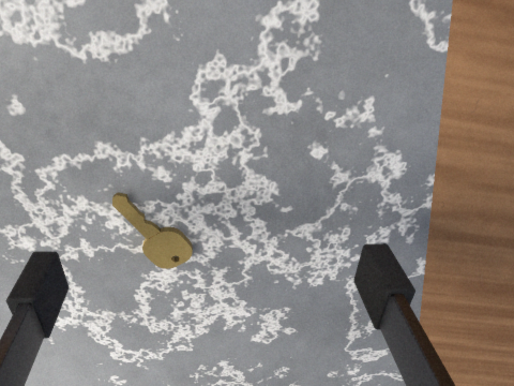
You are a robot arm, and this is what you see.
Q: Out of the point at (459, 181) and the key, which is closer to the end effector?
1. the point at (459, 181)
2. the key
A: 2.
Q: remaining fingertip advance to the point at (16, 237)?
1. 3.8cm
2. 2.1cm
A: 1.
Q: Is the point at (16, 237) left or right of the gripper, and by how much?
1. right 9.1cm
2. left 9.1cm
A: 2.
